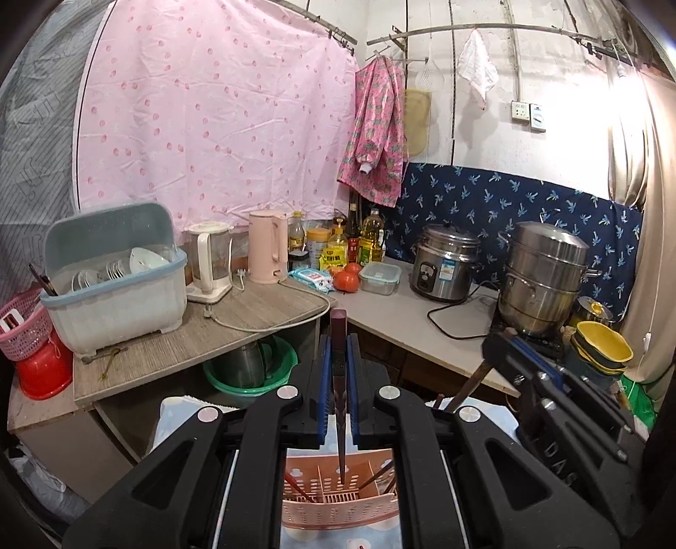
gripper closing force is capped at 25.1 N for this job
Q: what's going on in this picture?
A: a black gripper is holding a dark stick upright over a pink basket in a kitchen corner with cookware, bottles and a dish box on the counters.
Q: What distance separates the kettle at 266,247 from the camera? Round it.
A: 34 in
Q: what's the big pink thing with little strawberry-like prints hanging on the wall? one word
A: curtain
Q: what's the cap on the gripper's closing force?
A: 25.1 N
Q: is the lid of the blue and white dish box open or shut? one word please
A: open
